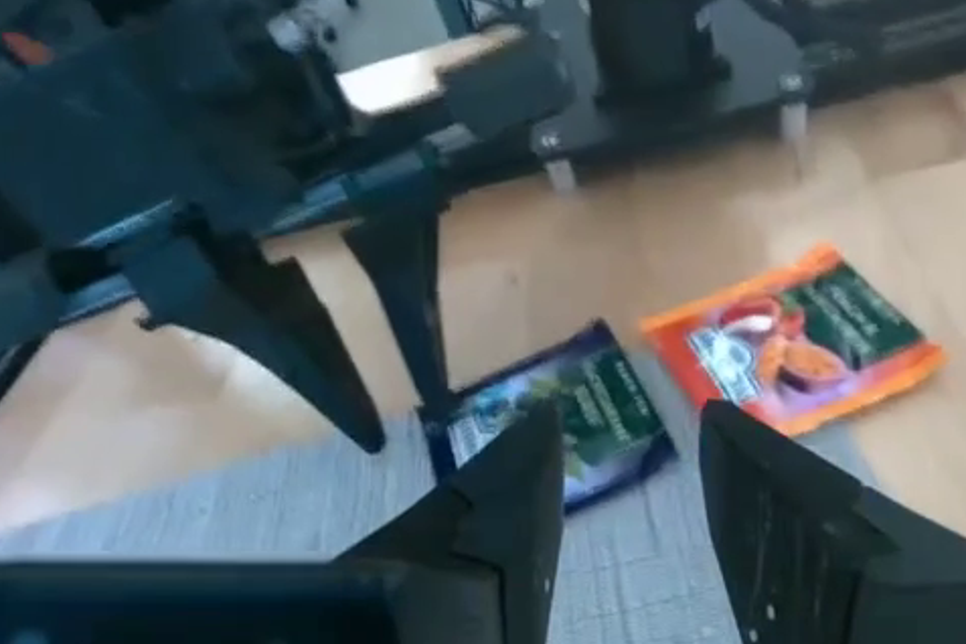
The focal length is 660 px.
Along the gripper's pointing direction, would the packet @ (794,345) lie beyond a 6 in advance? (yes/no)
No.
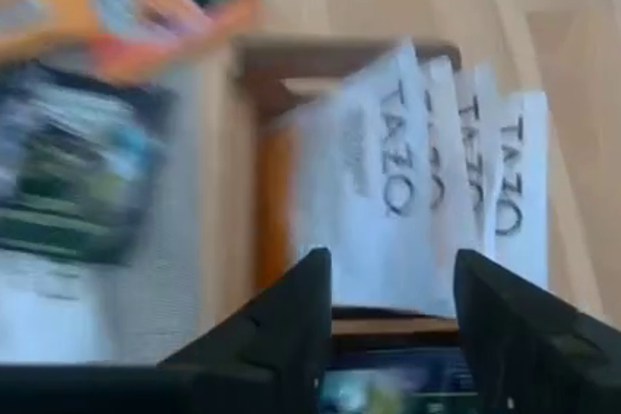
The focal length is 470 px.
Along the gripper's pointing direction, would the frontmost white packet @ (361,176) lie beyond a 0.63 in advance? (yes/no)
Yes.
